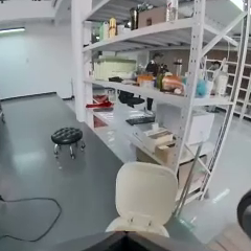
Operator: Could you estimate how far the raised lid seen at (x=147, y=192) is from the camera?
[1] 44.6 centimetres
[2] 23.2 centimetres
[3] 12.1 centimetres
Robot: 1
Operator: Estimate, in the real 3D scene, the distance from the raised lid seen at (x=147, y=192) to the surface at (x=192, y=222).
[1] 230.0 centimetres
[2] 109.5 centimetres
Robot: 2
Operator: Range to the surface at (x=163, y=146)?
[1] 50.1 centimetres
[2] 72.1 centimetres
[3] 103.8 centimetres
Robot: 3
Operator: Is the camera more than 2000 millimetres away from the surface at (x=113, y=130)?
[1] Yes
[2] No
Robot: 1
